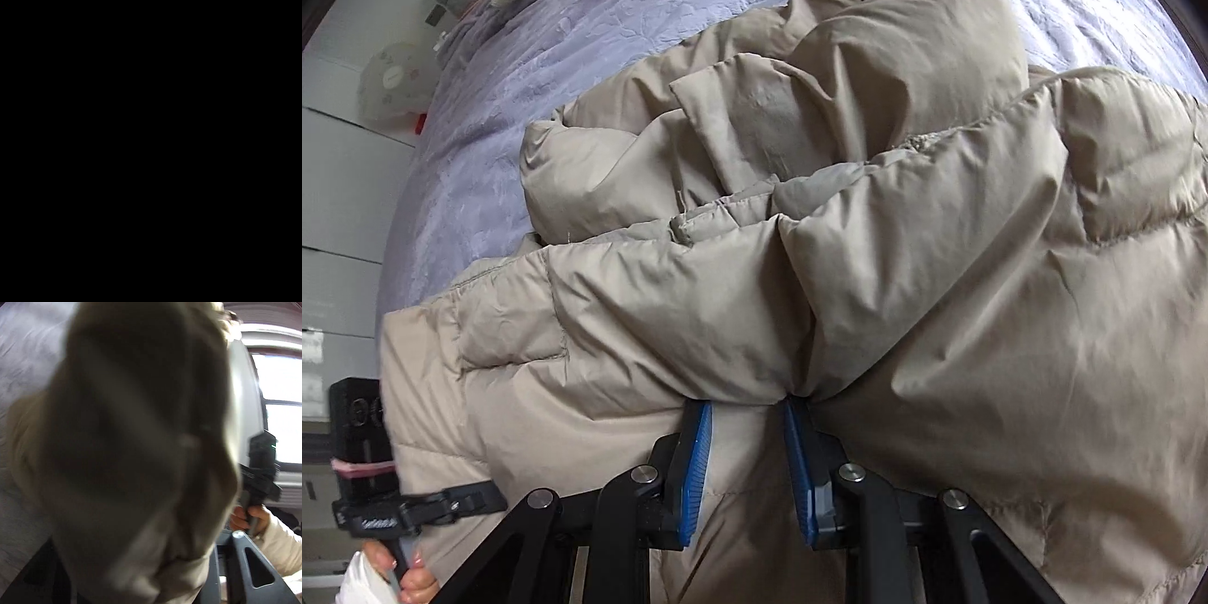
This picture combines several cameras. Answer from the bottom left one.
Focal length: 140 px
Kindly provide the distance between pixel (249,530) and pixel (268,469). [millimetres] No need to be exact. Answer: Around 123 millimetres
What depth would a depth sensor at the camera report for pixel (246,397) (millimetres)? No need to be exact. Answer: Around 1021 millimetres
Compare pixel (246,461) with pixel (268,469): which one is closer to the camera? Answer: Pixel (268,469)
How far off is pixel (250,425) from whoever took this picture (millimetres)? No need to be exact. Answer: Around 1038 millimetres
How far does pixel (250,385) lie from the point of view of this shot (millimetres)? No need to be exact. Answer: Around 983 millimetres
how far apart pixel (260,516) and pixel (246,461)
[millimetres] No need to be exact. Answer: Around 1120 millimetres
How far apart are pixel (250,385) and pixel (250,425) in real space, point to point (millimetres)? No need to be exact. Answer: Around 389 millimetres
Let me know the depth of pixel (249,530). [millimetres] No need to be exact. Answer: Around 199 millimetres
